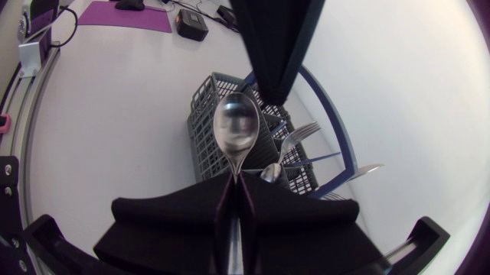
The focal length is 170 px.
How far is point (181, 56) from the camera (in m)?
0.450
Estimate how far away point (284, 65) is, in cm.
7.1
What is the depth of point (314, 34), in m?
0.678
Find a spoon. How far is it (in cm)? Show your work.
Location: (235, 122)
Edges: (215, 137), (256, 137)
Size in the image = 256 - 215 = 41 px
True size ~ 2.3 cm
Distance from the camera = focal length * true size / size in the image = 170 * 2.3 / 41 = 9.5 cm
